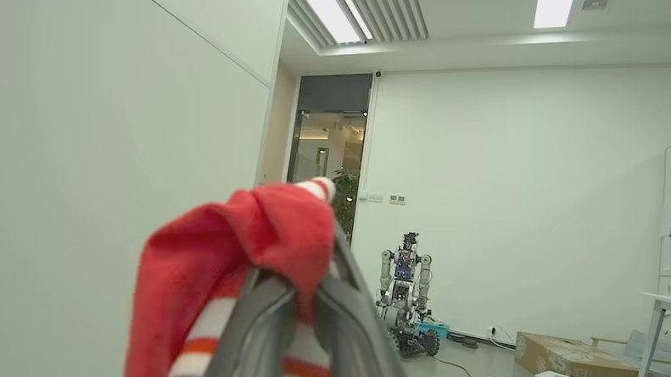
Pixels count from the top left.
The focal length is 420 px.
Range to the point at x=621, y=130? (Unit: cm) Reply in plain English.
The point at x=621, y=130 lies at roughly 359.1 cm from the camera.

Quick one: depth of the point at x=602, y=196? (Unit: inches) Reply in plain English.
In camera coordinates, the point at x=602, y=196 has a depth of 138.5 in.

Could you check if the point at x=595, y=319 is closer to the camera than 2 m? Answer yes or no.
No

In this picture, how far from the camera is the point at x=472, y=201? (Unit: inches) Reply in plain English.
The distance between the lens and the point at x=472, y=201 is 150.2 in.

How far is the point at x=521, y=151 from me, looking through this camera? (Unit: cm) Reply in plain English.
The point at x=521, y=151 sits 377.1 cm from the camera.

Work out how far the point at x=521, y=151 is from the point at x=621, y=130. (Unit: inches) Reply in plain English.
Going straight from the point at x=521, y=151 to the point at x=621, y=130 covers 29.7 in.

